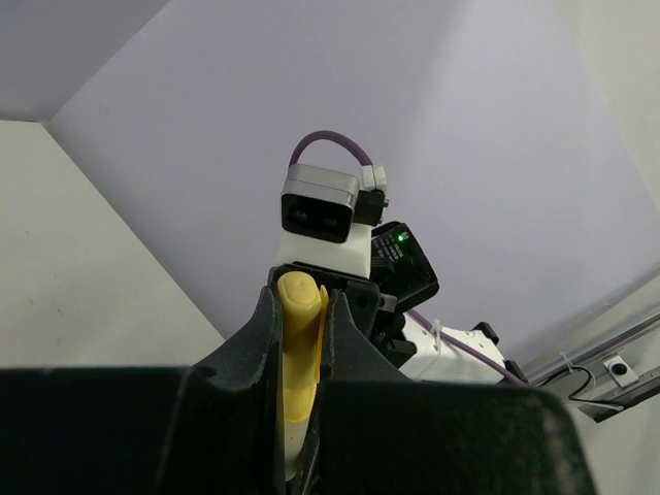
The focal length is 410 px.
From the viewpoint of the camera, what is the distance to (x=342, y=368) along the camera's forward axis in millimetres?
79

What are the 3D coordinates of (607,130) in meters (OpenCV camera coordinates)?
(0.498, -0.213, 0.711)

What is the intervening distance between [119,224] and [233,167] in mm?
244

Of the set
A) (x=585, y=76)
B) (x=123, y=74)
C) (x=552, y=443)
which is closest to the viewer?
(x=552, y=443)

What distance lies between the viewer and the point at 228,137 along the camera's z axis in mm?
779

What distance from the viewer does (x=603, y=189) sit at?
74.0 cm

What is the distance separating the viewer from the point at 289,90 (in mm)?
747

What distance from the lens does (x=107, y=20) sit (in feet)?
2.161

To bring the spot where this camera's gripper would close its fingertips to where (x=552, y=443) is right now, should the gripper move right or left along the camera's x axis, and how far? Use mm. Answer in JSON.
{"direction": "right", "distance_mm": 24}

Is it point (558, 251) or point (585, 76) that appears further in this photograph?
point (558, 251)

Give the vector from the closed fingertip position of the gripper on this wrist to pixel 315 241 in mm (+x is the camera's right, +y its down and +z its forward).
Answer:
(-2, -23, 102)

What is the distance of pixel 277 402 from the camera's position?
0.096 m

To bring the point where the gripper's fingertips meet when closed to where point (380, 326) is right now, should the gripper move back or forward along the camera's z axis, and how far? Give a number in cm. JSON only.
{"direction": "forward", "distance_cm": 19.3}

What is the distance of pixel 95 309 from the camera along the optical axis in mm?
600

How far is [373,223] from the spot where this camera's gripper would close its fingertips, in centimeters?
10.9

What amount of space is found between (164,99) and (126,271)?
0.336 metres

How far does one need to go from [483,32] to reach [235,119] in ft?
1.531

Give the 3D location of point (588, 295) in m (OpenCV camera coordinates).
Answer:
(0.521, 0.091, 0.802)

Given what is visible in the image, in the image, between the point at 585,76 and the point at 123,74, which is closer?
the point at 585,76

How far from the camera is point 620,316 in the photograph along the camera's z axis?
0.801m

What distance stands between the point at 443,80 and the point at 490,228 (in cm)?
28.7

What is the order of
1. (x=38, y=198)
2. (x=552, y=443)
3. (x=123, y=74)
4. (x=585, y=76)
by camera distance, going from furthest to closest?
1. (x=123, y=74)
2. (x=585, y=76)
3. (x=38, y=198)
4. (x=552, y=443)

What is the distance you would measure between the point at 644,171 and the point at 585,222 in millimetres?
129

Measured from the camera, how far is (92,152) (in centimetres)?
80.8

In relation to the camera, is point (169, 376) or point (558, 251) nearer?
point (169, 376)

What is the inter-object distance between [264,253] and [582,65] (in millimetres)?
671

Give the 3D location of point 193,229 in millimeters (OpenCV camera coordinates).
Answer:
(-279, -43, 833)
